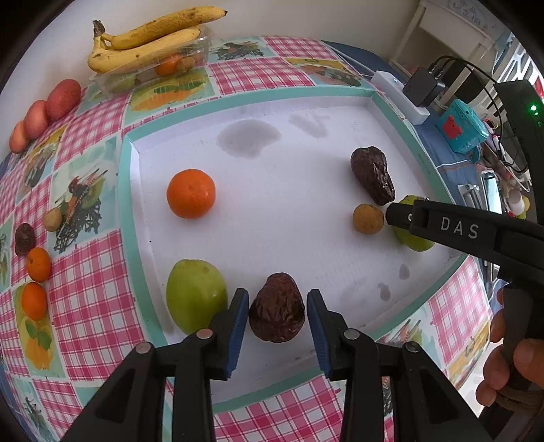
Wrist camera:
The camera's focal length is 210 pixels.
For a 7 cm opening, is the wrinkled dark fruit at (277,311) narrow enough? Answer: yes
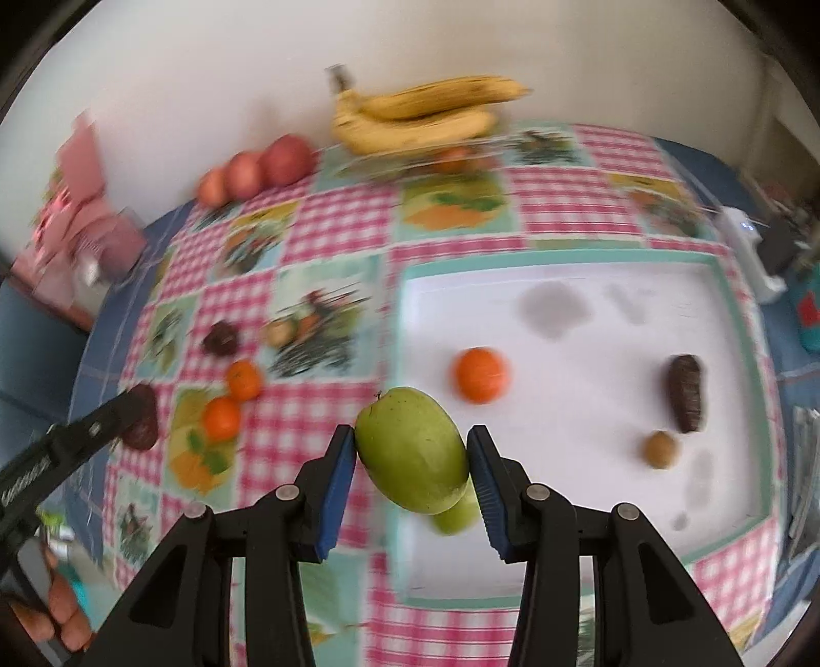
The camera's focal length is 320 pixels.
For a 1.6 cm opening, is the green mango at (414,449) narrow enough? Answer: no
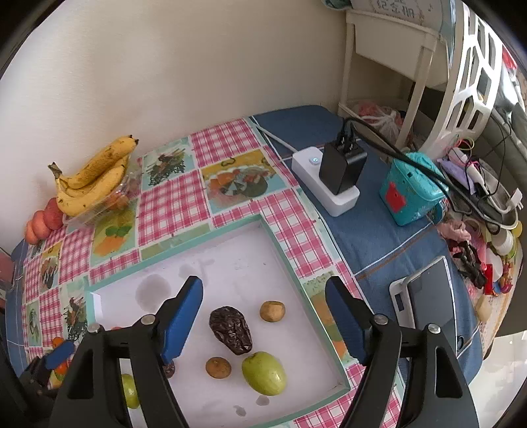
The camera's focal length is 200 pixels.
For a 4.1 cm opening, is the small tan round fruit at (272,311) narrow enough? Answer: yes
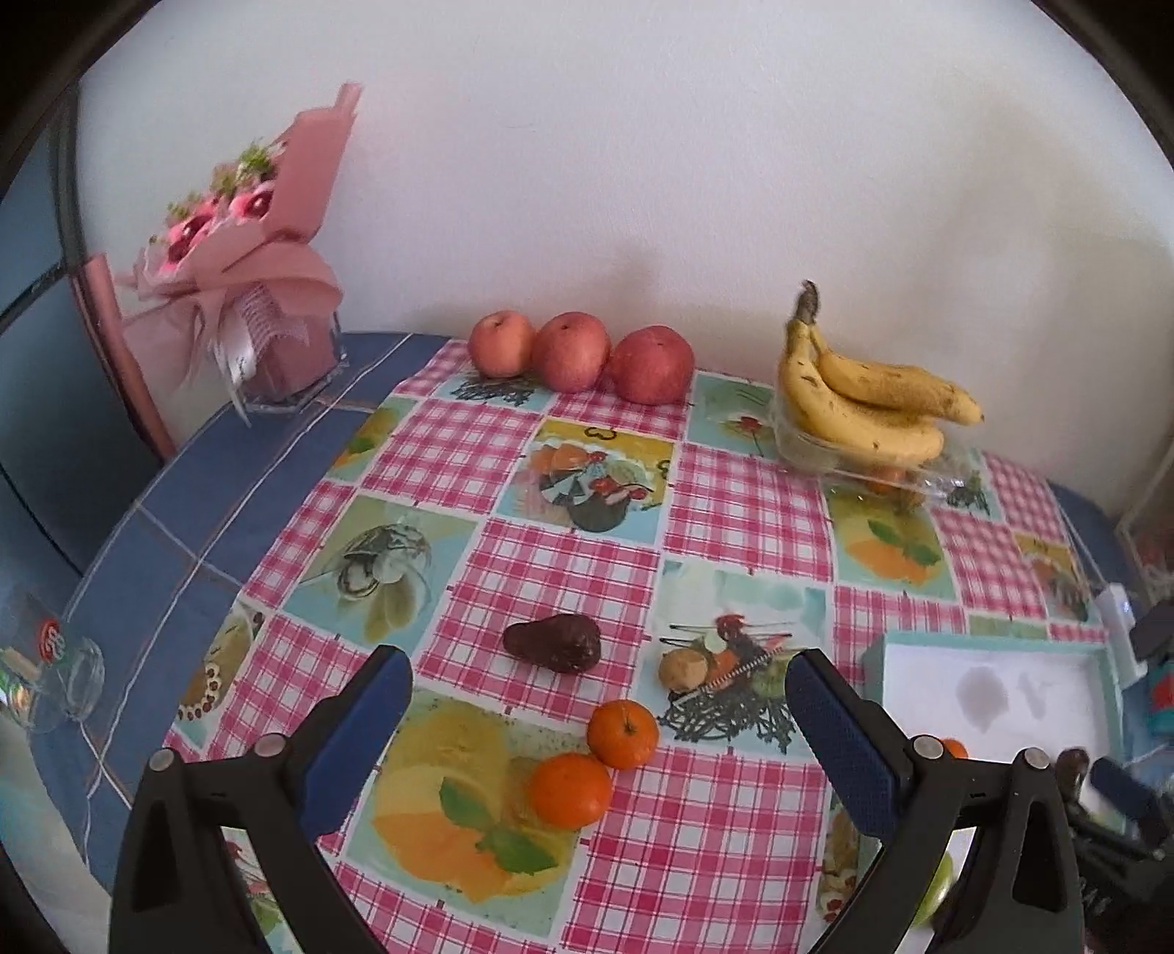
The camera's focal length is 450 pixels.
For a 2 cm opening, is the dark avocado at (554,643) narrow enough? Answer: no
